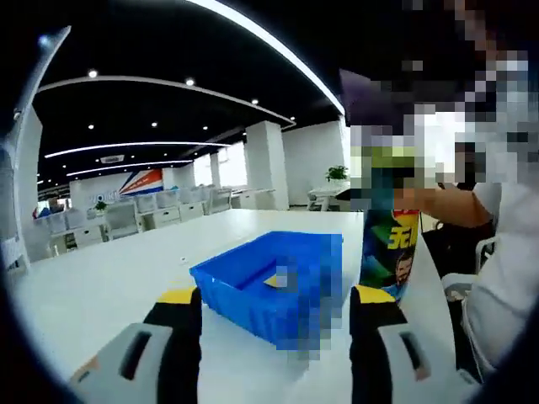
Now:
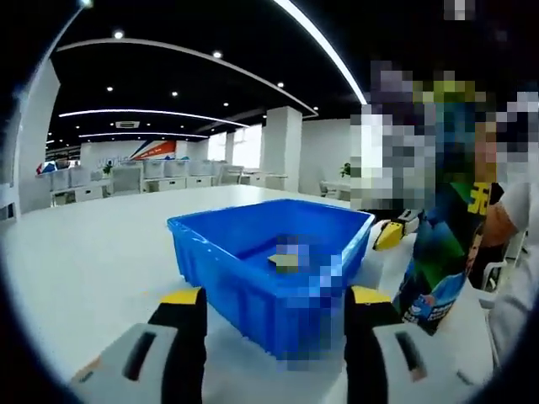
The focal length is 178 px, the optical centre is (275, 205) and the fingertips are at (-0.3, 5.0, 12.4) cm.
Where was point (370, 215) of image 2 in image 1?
[341, 234]
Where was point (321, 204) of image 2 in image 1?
[303, 231]
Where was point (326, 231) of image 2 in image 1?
[309, 253]
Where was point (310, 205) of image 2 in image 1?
[294, 234]
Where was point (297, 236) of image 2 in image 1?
[287, 260]
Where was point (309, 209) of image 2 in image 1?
[294, 237]
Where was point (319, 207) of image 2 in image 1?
[302, 235]
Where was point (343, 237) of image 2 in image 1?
[322, 255]
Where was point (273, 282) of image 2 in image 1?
[268, 301]
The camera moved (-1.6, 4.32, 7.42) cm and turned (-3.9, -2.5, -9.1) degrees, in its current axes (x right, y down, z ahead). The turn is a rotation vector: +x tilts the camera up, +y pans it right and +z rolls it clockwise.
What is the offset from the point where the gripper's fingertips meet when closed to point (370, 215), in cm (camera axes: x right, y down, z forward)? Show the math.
Match in image 1: (341, 234)
Lens distortion: too large to triangulate
Depth by eye ~ 23.5 cm
Right of the camera ~ 13.9 cm
Down from the camera ~ 1.4 cm
Offset = (right, down, depth) - fingertips = (13.9, 1.4, 23.5) - (-0.3, 5.0, 12.4) = (14.2, -3.6, 11.1) cm
If I closed now, would that point be between the fingertips? no
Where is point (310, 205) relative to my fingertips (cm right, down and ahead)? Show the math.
Match in image 1: (294, 234)
Lens distortion: small
Corrected for the turn = (294, 234) rotated by (3.9, 2.5, 9.1) degrees = (298, 225)
Parallax in y = 225 - 205 = 20 px
Pixels from centre = 225 - 205 = 20 px
Depth = (focal length * move down - pixels from centre * move ahead) / parallax = (178 * 4.32 - 20 * 7.42) / 20 = (768.96 - 148.4) / 20 = 620.56 / 20 = 31.0 cm
Right of the camera = (x - centre x) * depth / focal length = (310 - 275) * 31.0 / 178 = 6.1 cm
Down from the camera = (y - centre y) * depth / focal length = (205 - 205) * 31.0 / 178 = 0.0 cm
Offset = (right, down, depth) - fingertips = (6.1, 0.0, 31.0) - (-0.3, 5.0, 12.4) = (6.4, -5.0, 18.6) cm
If I closed now, would that point be between the fingertips? no
